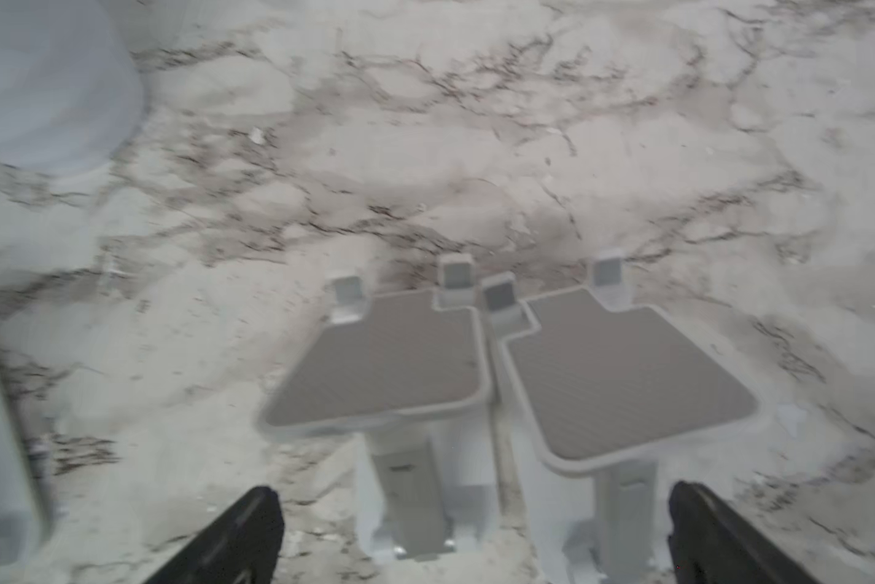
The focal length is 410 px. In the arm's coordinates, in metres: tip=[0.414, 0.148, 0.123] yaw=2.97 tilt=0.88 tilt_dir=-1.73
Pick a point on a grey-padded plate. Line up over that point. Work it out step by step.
Grey-padded plate: pixel (619, 383)
Spot straight below the gripper: (470, 491)
Offset right in the picture ≈ 0.048 m
Offset up in the picture ≈ 0.033 m
Picture right, in the arm's axes = (cos(yaw), sin(yaw)) = (cos(2.97), sin(2.97)) = (-0.985, 0.171)
Picture up, in the arm's axes = (-sin(yaw), cos(yaw)) = (-0.171, -0.985)
Move = offset right × picture right + offset up × picture up = 0.048 × (-0.985, 0.171) + 0.033 × (-0.171, -0.985) = (-0.053, -0.024) m
Target = tip + move = (0.414, 0.148) + (-0.053, -0.024) = (0.361, 0.124) m
Distance to move = √((-0.053)² + (-0.024)²) = 0.058 m
Lined up to begin with (within 0.02 m)? 0.058 ≥ 0.02, so no
